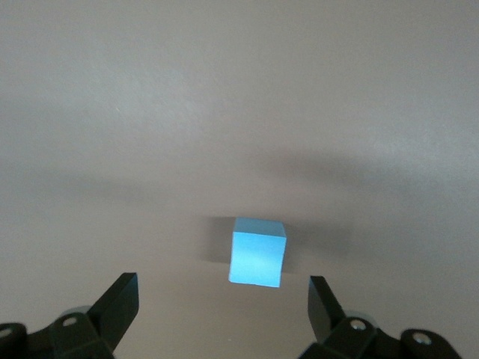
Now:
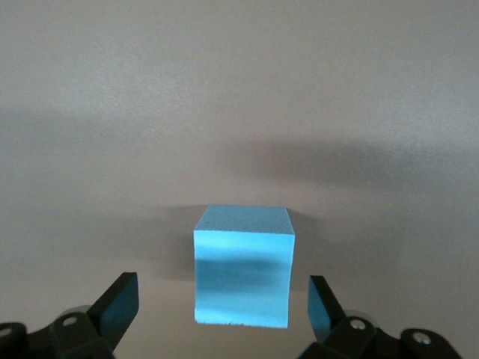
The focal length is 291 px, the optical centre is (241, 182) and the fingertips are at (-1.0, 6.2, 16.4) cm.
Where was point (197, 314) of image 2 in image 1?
[230, 277]
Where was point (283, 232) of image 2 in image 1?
[279, 236]
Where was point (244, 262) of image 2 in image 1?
[258, 250]
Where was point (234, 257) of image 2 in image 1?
[253, 248]
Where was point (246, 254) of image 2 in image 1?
[258, 247]
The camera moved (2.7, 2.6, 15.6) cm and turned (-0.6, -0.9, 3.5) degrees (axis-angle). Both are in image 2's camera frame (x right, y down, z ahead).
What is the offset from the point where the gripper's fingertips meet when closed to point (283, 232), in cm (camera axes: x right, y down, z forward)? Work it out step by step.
In image 1: (279, 236)
Lens distortion: small
Corrected for the turn = (279, 236) rotated by (0.6, 0.9, -3.5) degrees = (287, 230)
Shift in x = 287 − 283 = 4 px, too small to triangulate
Depth by eye ≈ 16.8 cm
Right of the camera = (x − centre x) × depth / focal length = (283 − 241) × 16.8 / 291 = 2.4 cm
Down from the camera = (y − centre y) × depth / focal length = (232 − 182) × 16.8 / 291 = 2.9 cm
From the fingertips = (right, down, depth) − fingertips = (2.4, 2.9, 16.8) − (-1.0, 6.2, 16.4) = (3.4, -3.3, 0.4) cm
Between the fingers? no
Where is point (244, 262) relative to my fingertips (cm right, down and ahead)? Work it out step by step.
In image 1: (258, 250)
Lens distortion: small
Corrected for the turn = (258, 250) rotated by (0.6, 0.9, -3.5) degrees = (267, 246)
Shift in x = 267 − 244 = 23 px
Pixels from centre = 267 − 241 = 26 px
Depth = (focal length × move right − pixels from centre × move ahead) / shift = (291 × 2.7 − 26 × 15.6) / 23 = (785.7 − 405.6) / 23 = 380.1 / 23 = 16.5 cm
Right of the camera = (x − centre x) × depth / focal length = (244 − 241) × 16.5 / 291 = 0.2 cm
Down from the camera = (y − centre y) × depth / focal length = (262 − 182) × 16.5 / 291 = 4.5 cm
From the fingertips = (right, down, depth) − fingertips = (0.2, 4.5, 16.5) − (-1.0, 6.2, 16.4) = (1.2, -1.7, 0.1) cm
Between the fingers? maybe
